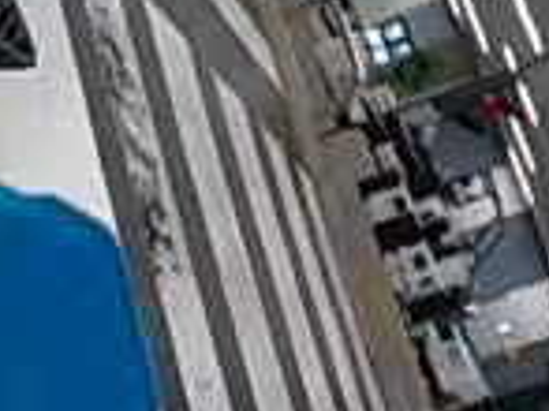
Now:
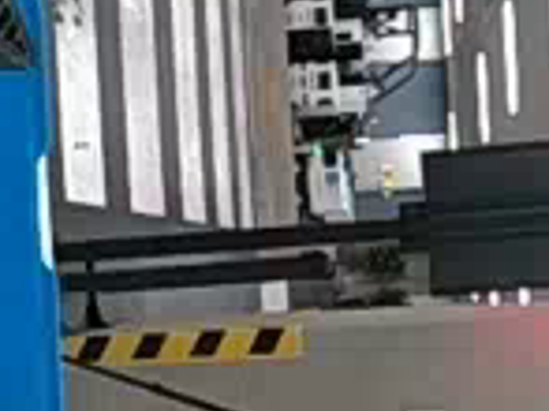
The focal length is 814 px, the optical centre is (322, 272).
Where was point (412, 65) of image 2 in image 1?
[500, 223]
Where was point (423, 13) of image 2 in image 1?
[496, 172]
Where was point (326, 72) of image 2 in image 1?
[420, 253]
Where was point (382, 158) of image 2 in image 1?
[497, 320]
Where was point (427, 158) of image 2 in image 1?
out of view
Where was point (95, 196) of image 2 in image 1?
out of view
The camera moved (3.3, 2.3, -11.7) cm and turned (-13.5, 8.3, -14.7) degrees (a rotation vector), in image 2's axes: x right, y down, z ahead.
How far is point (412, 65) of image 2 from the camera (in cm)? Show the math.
In image 1: (500, 223)
Lens distortion: small
With the camera's turn undone = (500, 223) rotated by (13.5, -8.3, 14.7) degrees = (416, 63)
Disparity in x = 416 − 412 = 4 px, too small to triangulate
Depth ≈ 752.5 cm
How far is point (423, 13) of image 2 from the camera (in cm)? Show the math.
In image 1: (496, 172)
Lens distortion: small
With the camera's turn undone = (496, 172) rotated by (13.5, -8.3, 14.7) degrees = (427, 9)
Disparity in x = 427 − 423 = 4 px, too small to triangulate
Depth ≈ 750.7 cm
